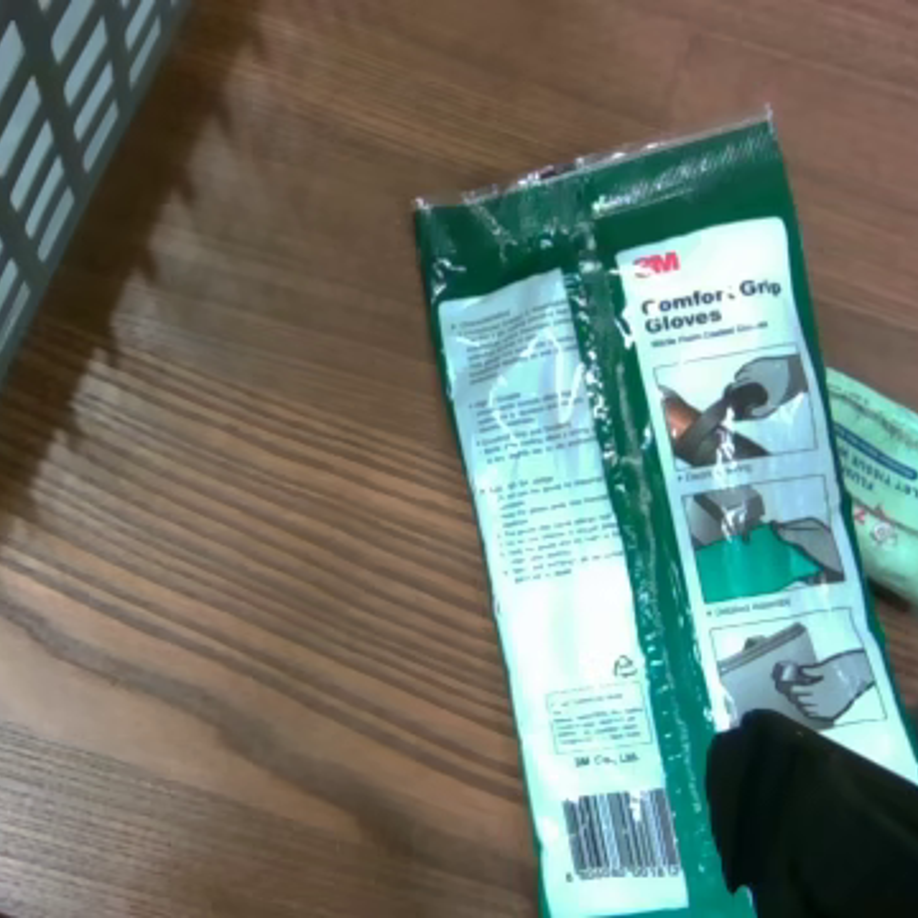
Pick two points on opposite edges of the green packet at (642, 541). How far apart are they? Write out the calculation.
Physical size ≈ 12.9 cm
Opposite edges: (489, 575), (838, 499)
Apparent size = √((838 - 489)² + (575 - 499)²) = 357 px
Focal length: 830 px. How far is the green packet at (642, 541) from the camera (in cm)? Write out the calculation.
Distance from the camera = focal length · physical size / apparent size = 830 · 12.9 / 357 = 30.0 cm
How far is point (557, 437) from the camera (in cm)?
32.2
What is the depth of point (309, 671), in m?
0.315
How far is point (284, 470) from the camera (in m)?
0.325
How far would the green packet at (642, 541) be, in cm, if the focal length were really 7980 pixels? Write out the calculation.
Distance from the camera = focal length · physical size / apparent size = 7980 · 12.9 / 357 = 288.4 cm
